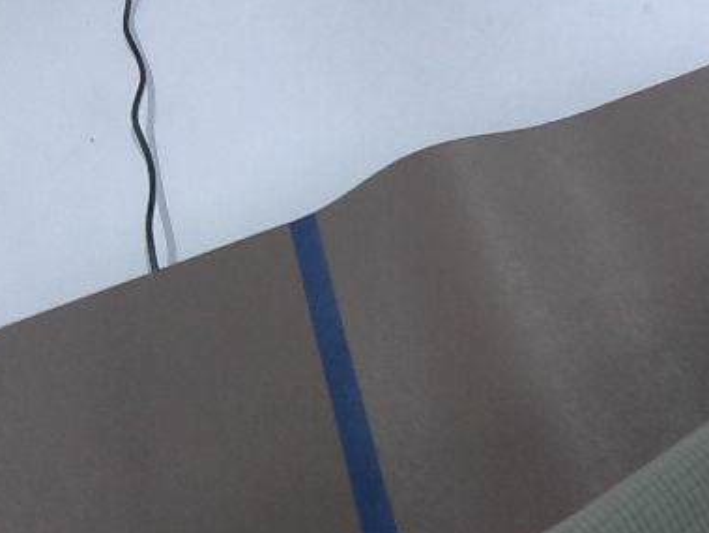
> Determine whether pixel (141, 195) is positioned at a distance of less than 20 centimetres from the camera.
no
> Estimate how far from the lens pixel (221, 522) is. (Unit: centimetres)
26.2 centimetres
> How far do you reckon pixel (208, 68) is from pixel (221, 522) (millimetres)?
323 millimetres
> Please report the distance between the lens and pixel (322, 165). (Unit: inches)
17.8 inches
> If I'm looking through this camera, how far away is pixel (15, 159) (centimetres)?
52.1 centimetres
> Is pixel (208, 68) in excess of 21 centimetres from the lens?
yes
